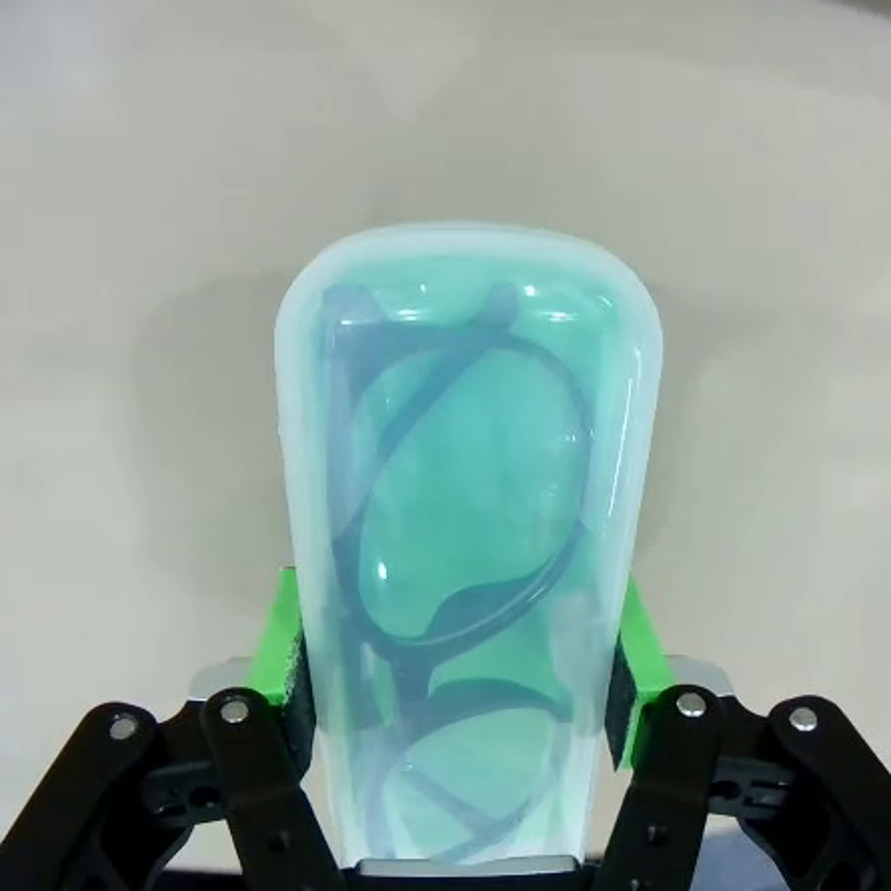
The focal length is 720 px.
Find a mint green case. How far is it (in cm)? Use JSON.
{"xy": [471, 365], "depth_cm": 10.7}
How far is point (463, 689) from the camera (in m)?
0.120
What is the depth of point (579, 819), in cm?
13.4
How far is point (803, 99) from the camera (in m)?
0.170
